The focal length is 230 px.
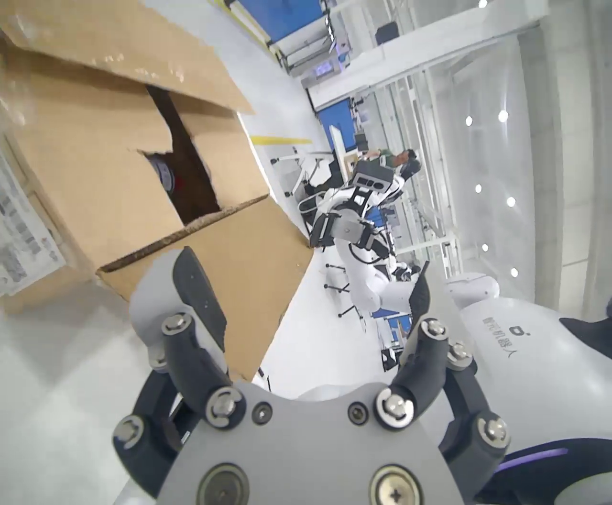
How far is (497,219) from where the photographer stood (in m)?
6.528

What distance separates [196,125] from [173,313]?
0.974 ft

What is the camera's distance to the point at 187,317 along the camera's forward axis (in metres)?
0.075

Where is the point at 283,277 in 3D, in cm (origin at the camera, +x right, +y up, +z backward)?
(-3.8, -3.4, -31.2)

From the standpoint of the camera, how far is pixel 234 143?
341 mm

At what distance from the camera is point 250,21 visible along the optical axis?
2778 mm

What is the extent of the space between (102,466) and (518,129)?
8429 mm

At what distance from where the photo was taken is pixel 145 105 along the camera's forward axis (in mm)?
176

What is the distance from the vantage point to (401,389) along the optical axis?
6.6cm

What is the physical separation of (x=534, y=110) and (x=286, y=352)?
25.388 feet

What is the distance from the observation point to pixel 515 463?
0.232m

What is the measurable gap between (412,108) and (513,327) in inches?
326.67

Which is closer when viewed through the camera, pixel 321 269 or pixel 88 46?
pixel 88 46

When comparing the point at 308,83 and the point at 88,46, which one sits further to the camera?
the point at 308,83

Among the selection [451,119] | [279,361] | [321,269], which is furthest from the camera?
[451,119]

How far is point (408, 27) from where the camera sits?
17.298 feet

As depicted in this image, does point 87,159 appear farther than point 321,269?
No

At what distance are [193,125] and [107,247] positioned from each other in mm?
214

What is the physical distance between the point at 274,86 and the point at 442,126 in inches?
226.77

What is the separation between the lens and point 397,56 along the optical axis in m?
5.025

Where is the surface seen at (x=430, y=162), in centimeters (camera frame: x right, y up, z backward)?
(378.7, 286.7, -720.8)

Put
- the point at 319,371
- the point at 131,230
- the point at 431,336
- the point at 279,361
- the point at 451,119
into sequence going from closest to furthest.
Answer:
the point at 431,336
the point at 131,230
the point at 279,361
the point at 319,371
the point at 451,119

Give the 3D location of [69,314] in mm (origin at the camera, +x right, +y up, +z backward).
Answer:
(-258, -66, -227)
